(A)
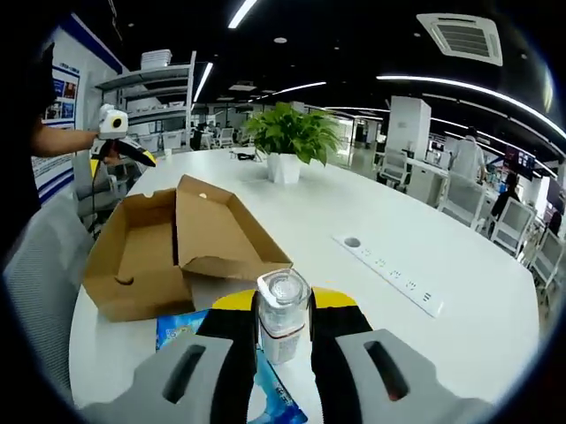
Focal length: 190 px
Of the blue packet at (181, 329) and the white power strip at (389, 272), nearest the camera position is the blue packet.
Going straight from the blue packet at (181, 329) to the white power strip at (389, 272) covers 35.9 centimetres.
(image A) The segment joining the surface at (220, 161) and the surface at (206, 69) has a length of 404.6 centimetres.
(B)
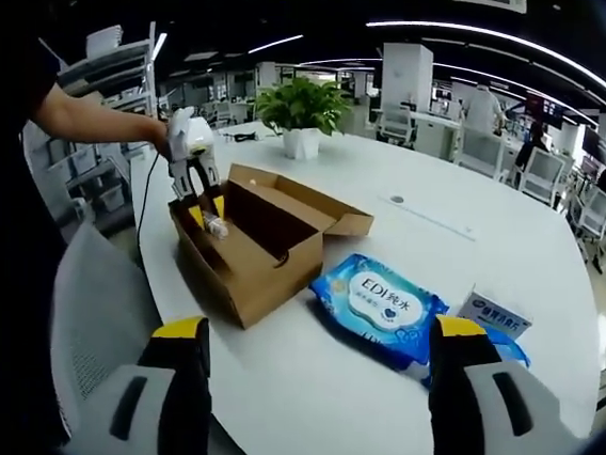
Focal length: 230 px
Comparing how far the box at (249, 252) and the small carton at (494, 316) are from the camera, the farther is the box.
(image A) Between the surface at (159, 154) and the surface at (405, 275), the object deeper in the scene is the surface at (159, 154).
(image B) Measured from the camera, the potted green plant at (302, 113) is 73.5 centimetres away.
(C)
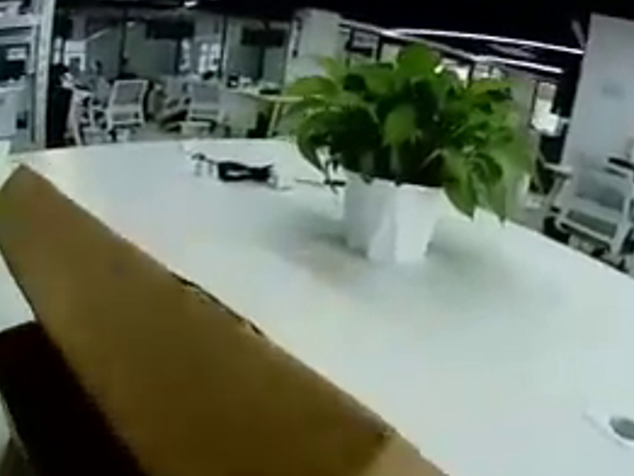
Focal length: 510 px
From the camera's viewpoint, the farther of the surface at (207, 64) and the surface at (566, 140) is the surface at (207, 64).
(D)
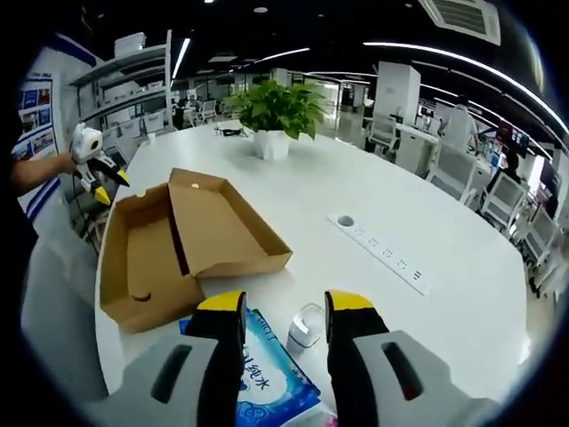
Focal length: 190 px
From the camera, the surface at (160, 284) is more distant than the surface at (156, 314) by 8.0 centimetres.
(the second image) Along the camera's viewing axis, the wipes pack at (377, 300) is 27.8 centimetres out.
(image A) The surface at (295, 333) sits 10.8 centimetres from the camera.
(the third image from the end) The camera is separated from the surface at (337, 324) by 29.1 centimetres.
